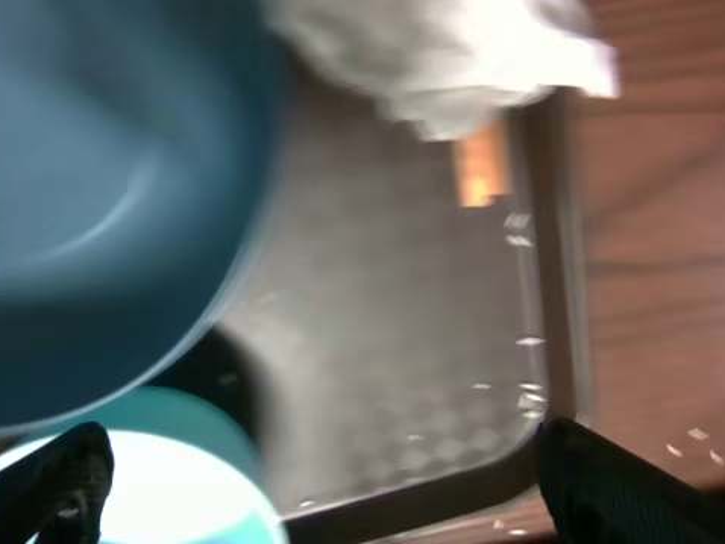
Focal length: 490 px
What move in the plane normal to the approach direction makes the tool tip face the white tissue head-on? 39 mm right / 65 mm up
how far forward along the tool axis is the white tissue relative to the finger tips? 92 mm
